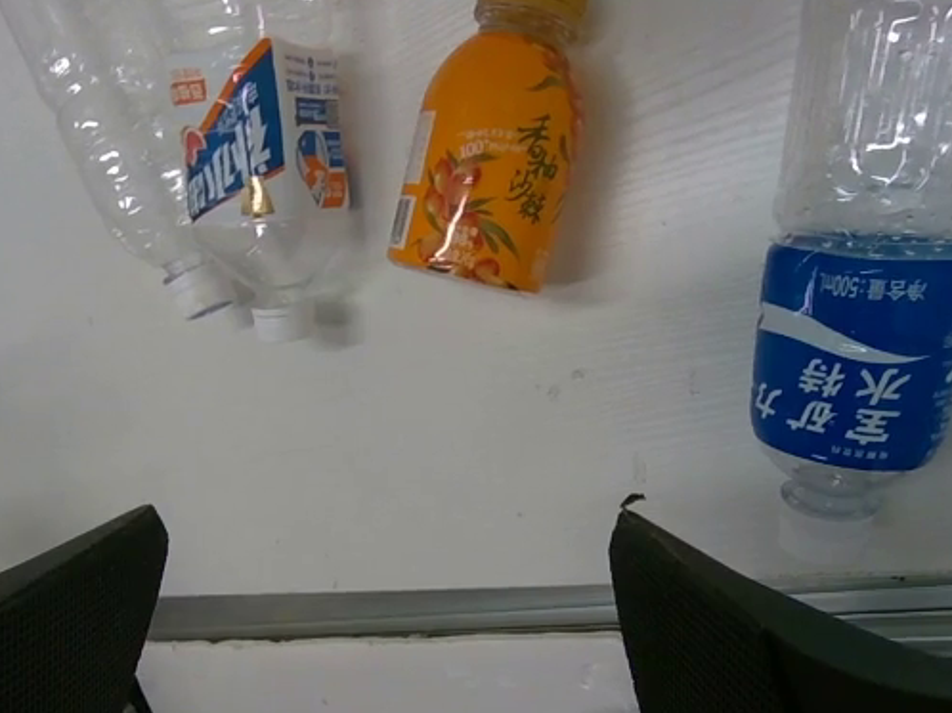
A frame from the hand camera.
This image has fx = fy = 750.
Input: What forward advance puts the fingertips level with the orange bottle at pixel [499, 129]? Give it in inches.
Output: 6.7 inches
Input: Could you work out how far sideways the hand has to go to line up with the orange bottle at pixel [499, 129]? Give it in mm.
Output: right: 34 millimetres
